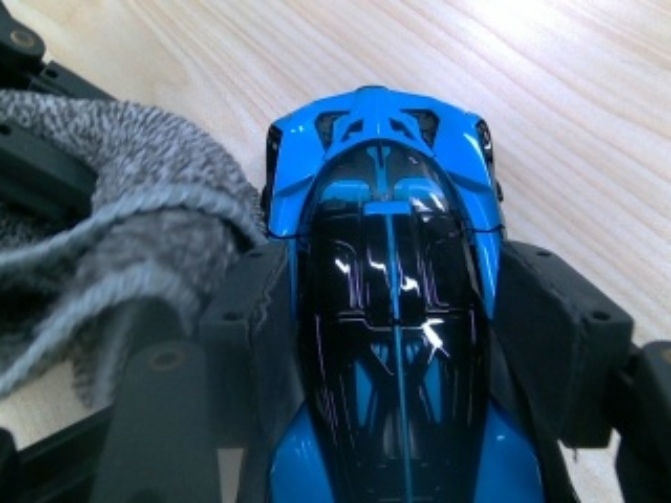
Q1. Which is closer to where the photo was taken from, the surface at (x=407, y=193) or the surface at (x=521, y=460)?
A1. the surface at (x=521, y=460)

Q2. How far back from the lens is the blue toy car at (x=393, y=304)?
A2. 8.4 centimeters

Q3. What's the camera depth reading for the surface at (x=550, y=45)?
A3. 18.2 centimeters

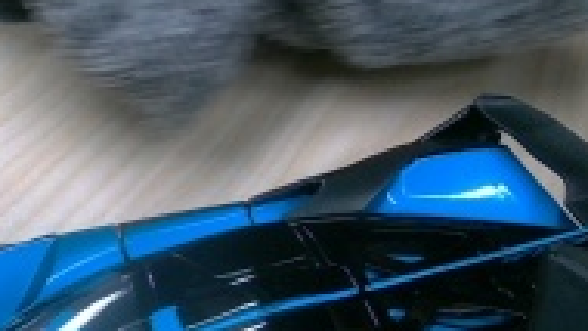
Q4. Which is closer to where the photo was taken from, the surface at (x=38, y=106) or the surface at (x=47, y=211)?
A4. the surface at (x=47, y=211)

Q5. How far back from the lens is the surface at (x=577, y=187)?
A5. 13.1 centimeters

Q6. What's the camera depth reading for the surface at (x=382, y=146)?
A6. 17.8 centimeters

